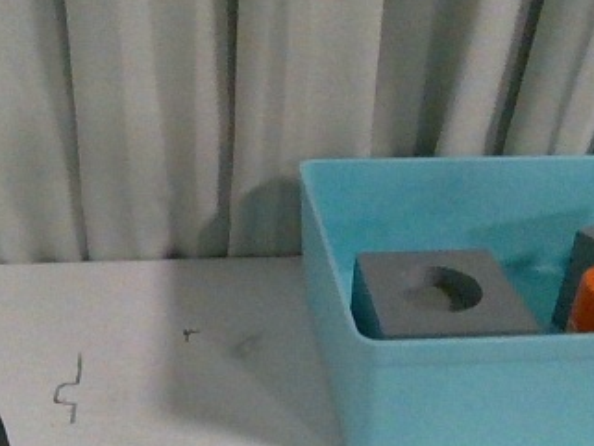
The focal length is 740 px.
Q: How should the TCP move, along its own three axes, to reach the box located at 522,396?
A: Right 153 millimetres, down 192 millimetres, forward 234 millimetres
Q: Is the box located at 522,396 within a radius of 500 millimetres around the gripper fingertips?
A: Yes
